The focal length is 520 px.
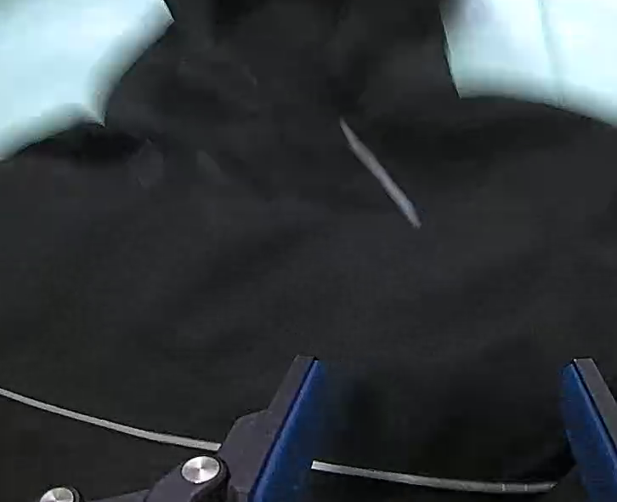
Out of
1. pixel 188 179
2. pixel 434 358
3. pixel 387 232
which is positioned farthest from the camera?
pixel 188 179

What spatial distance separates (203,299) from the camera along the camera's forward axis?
0.218m

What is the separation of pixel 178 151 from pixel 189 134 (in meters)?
0.012

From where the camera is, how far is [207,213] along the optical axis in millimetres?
247

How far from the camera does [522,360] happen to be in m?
0.162

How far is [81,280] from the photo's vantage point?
0.815 ft

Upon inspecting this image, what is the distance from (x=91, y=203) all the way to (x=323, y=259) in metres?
0.149

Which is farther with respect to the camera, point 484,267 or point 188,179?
point 188,179

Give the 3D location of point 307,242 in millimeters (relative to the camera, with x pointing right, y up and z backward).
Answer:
(-1, 4, -223)

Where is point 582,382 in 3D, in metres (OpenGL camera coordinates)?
(0.056, -0.028, -0.095)

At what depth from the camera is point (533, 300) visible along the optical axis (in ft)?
0.571

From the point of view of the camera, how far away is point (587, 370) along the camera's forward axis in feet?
0.322

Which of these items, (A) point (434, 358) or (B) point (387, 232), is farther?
(B) point (387, 232)

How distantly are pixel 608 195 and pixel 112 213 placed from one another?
0.799 feet

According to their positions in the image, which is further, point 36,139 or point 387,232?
point 36,139

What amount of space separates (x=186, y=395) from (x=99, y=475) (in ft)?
0.168

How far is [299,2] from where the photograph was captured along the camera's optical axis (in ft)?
1.129

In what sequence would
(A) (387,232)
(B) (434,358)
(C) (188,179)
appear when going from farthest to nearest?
(C) (188,179) > (A) (387,232) > (B) (434,358)

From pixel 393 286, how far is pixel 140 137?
17.7cm

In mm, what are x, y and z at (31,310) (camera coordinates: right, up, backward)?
(-149, -32, -248)

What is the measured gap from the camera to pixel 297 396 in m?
0.105

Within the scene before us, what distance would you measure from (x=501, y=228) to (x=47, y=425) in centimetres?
21.5

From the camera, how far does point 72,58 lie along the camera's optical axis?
0.434 metres
